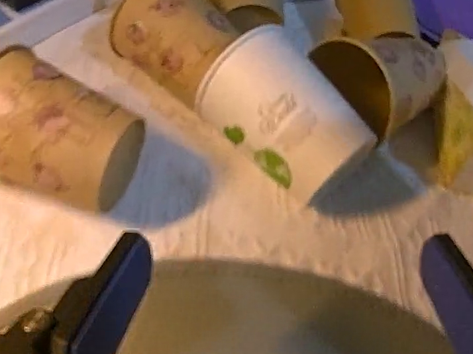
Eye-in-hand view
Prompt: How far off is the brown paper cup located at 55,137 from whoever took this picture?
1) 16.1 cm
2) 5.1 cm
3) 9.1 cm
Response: 1)

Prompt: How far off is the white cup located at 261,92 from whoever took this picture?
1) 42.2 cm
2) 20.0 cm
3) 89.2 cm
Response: 2)

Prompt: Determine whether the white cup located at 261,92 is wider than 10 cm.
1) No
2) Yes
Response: 1)

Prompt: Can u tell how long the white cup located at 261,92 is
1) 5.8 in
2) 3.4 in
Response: 2)

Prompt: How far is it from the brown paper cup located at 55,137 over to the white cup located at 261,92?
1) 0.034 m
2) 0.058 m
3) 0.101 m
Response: 3)

